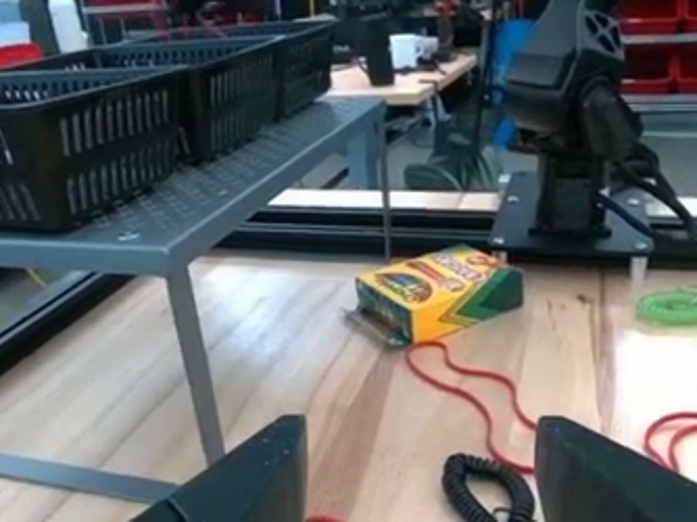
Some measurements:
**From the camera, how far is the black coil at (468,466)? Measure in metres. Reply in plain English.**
From the viewpoint of this photo, the black coil at (468,466) is 0.329 m away.

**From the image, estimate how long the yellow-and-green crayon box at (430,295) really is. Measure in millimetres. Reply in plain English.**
The actual length of the yellow-and-green crayon box at (430,295) is close to 112 mm.

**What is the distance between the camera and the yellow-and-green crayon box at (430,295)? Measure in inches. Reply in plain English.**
The distance from the camera to the yellow-and-green crayon box at (430,295) is 18.1 in.

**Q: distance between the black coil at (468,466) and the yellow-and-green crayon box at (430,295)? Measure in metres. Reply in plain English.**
The black coil at (468,466) and the yellow-and-green crayon box at (430,295) sit about 0.158 m from each other.

